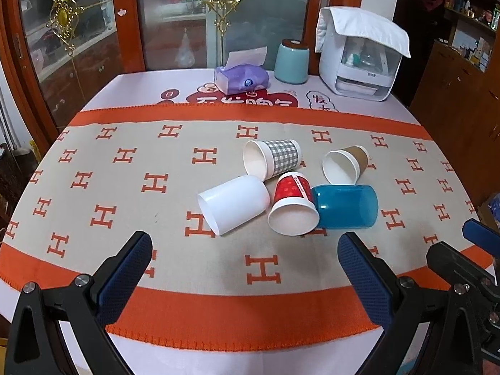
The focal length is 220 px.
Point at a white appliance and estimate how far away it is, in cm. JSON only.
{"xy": [362, 48], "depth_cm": 53.2}
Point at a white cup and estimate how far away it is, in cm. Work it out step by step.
Pixel: (240, 199)
Endpoints: (204, 217), (265, 187)
Size in the image = sqrt((265 - 204)^2 + (217 - 187)^2) = 68 px
True size ≈ 10.0 cm
Depth = focal length * true size / size in the image = 220 * 10.0 / 68 = 32.4 cm
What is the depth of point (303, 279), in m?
0.269
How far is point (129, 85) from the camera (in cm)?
64.5
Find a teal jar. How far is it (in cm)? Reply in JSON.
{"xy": [292, 61], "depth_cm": 61.1}
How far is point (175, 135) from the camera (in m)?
0.463
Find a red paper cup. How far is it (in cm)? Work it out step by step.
Pixel: (294, 215)
Endpoints: (280, 176), (298, 234)
Size in the image = sqrt((298 - 280)^2 + (234 - 176)^2) = 61 px
True size ≈ 9.1 cm
Depth = focal length * true size / size in the image = 220 * 9.1 / 61 = 32.8 cm
